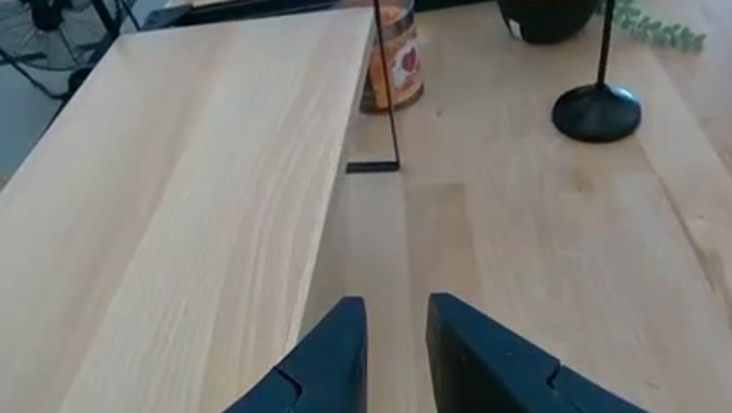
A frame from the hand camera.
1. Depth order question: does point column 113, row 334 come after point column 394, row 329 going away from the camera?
no
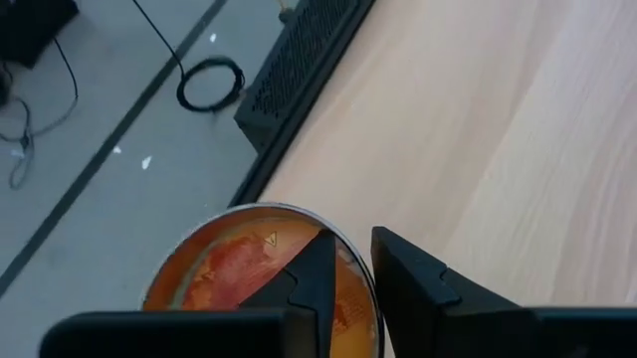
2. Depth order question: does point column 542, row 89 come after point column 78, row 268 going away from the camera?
no
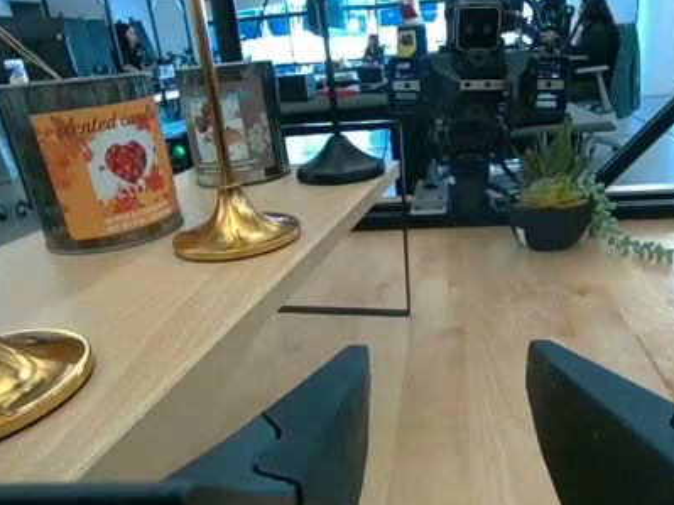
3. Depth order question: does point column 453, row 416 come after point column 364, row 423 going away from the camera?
yes
